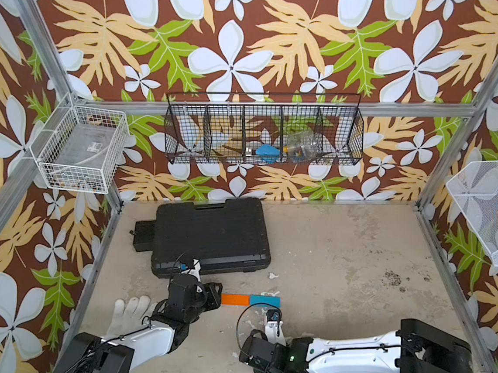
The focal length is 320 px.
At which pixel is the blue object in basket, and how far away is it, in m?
(269, 154), 0.961 m
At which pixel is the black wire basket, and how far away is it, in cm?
(213, 127), 98.5 cm
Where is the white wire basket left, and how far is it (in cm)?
(80, 150), 86.4 cm
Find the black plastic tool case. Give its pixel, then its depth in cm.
(232, 235), 103.2 cm
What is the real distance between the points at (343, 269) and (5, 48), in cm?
105.7
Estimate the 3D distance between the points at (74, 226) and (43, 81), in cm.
40.6
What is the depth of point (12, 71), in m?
0.726
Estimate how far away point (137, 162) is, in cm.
112.9
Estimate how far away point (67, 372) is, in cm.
45.1
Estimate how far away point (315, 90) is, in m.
0.924
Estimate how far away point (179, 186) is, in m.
1.225
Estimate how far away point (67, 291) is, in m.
0.945
